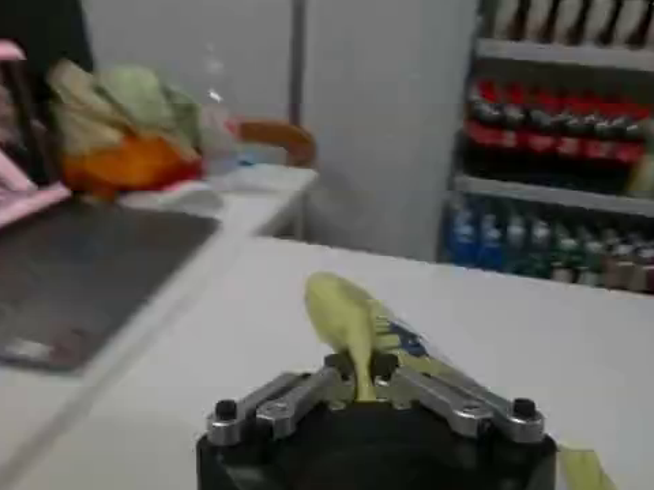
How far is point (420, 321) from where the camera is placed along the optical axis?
1.612 feet

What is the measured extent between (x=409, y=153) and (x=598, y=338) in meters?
1.439

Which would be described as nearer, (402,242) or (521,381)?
(521,381)

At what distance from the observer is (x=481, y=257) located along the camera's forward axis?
4.380 ft

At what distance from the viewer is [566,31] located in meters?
1.120

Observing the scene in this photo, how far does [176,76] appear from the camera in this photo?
1.978 metres

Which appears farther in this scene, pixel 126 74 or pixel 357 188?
pixel 357 188

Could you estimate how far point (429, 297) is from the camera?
1.776ft

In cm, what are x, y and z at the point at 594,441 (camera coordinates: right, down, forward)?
(21.3, 15.6, 34.9)

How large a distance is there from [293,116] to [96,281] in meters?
1.511

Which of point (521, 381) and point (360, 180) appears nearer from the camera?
point (521, 381)

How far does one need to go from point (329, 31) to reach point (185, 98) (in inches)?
42.89

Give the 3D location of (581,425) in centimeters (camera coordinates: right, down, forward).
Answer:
(21.1, 14.9, 36.5)

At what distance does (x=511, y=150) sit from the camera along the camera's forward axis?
1.229 m

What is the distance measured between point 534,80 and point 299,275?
4.110 ft

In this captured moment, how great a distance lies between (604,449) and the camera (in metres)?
0.342

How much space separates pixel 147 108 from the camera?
2.642ft

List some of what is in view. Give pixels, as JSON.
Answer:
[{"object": "T-shirt", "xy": [367, 332]}]
